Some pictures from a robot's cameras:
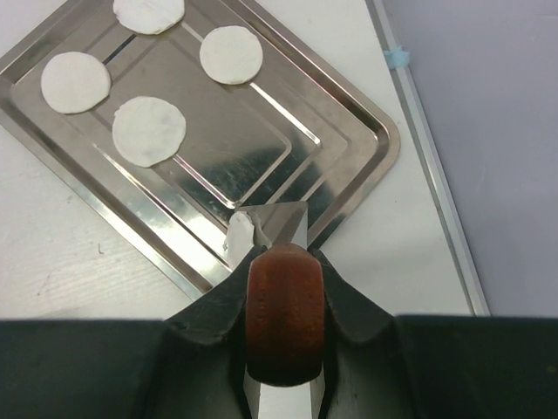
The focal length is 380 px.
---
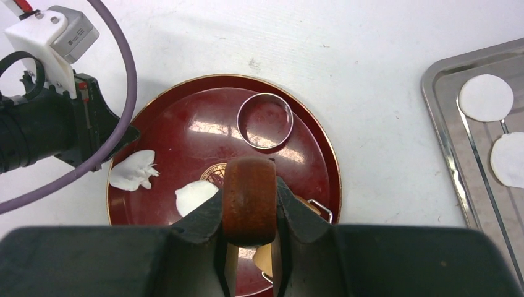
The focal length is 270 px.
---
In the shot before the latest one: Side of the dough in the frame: left.
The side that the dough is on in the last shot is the right.
